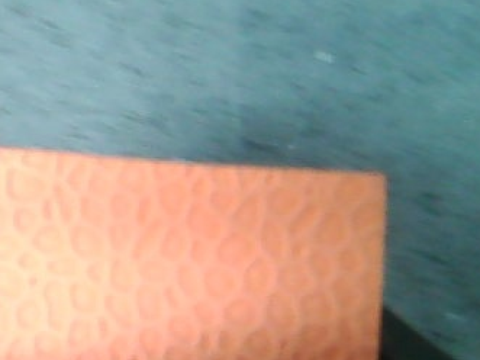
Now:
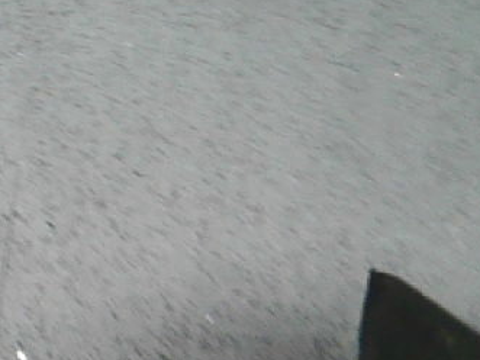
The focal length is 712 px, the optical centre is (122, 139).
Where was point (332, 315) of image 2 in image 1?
out of view
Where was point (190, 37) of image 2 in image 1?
out of view
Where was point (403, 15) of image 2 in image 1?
out of view
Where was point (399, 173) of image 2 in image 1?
out of view
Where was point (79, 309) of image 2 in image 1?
out of view
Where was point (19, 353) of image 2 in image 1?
out of view
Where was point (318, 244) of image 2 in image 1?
out of view
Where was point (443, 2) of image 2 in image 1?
out of view
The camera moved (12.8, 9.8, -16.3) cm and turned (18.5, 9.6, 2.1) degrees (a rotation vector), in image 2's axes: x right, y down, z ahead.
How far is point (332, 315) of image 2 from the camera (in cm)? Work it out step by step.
Same point in image 1: out of view, so can't triangulate
Depth: about 32.2 cm
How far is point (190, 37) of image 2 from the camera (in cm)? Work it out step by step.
Same point in image 1: out of view, so can't triangulate
Depth: about 40.0 cm
